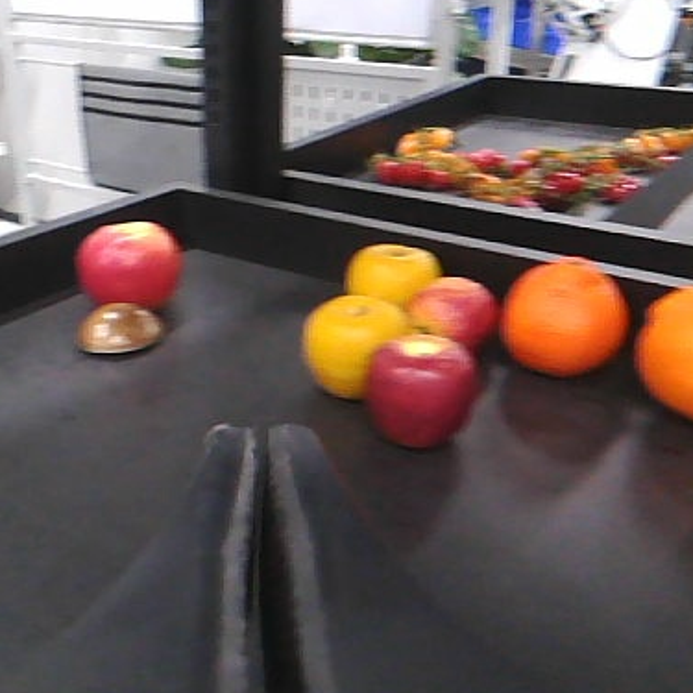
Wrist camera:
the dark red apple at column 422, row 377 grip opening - 0.08 metres
